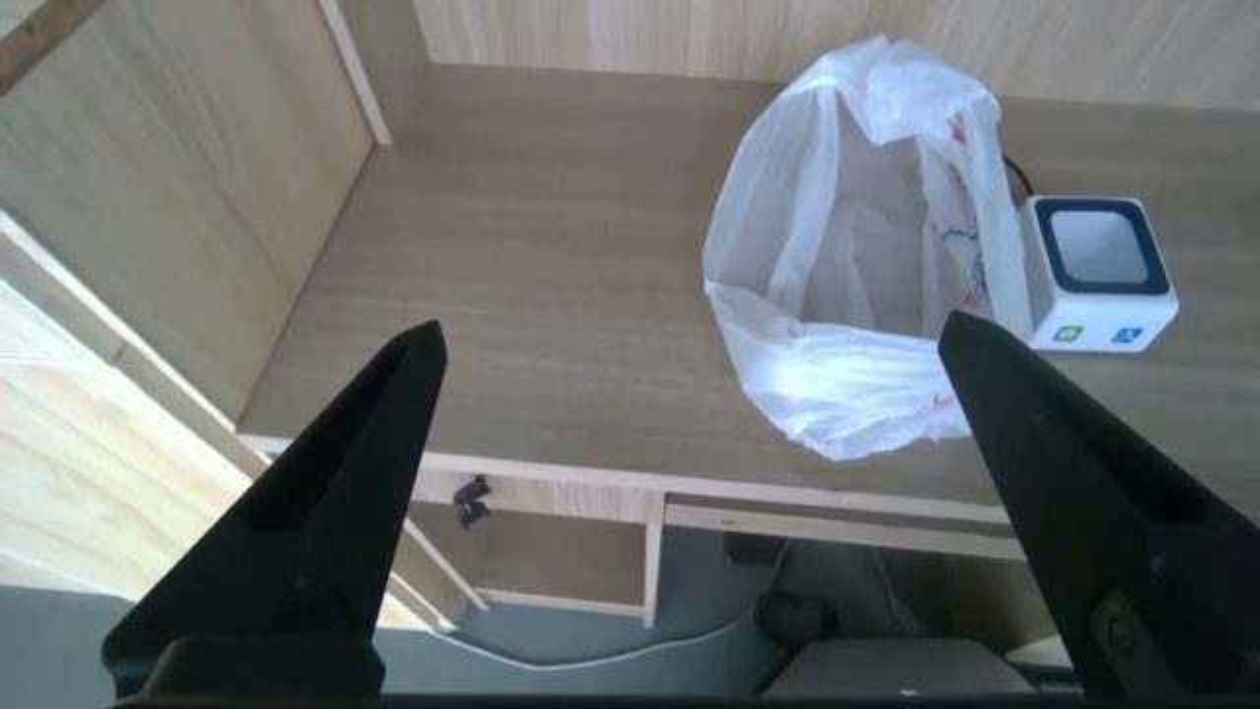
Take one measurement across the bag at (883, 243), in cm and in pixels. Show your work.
Physical size ≈ 22.2 cm
Edges: (704, 275), (1017, 221)
Size in the image = √((1017 − 704)² + (275 − 221)²) = 318 px
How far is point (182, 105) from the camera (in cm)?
39.1
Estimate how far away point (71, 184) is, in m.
0.324
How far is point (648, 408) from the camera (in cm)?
48.0
